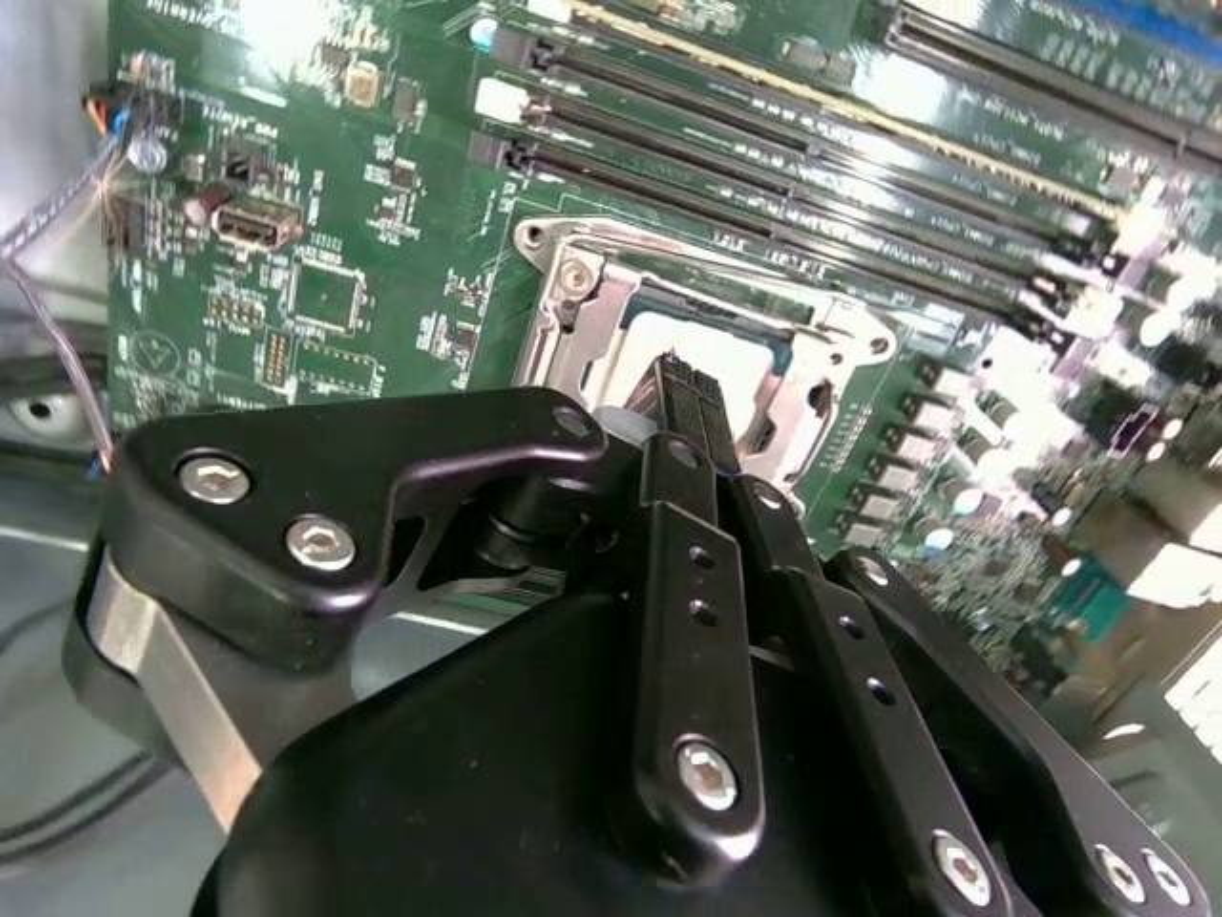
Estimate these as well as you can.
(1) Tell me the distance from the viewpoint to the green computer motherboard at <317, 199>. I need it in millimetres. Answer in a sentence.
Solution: The green computer motherboard at <317, 199> is at a depth of 174 millimeters.
